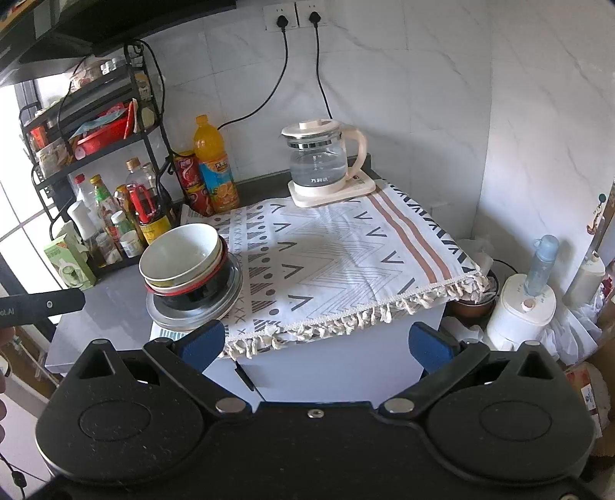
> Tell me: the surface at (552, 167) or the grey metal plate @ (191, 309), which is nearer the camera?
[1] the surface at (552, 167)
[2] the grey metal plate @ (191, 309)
[2]
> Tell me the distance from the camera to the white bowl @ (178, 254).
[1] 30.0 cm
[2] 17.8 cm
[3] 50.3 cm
[3]
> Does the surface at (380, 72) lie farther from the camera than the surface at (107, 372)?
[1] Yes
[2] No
[1]
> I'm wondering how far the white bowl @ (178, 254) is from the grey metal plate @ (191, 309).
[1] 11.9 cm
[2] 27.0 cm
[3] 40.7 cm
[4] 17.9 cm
[1]
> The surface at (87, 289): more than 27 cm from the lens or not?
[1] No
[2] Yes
[2]
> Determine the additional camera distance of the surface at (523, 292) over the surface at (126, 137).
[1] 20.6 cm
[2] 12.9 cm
[1]
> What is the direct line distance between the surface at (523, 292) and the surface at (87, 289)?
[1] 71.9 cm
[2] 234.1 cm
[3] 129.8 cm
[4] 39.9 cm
[3]
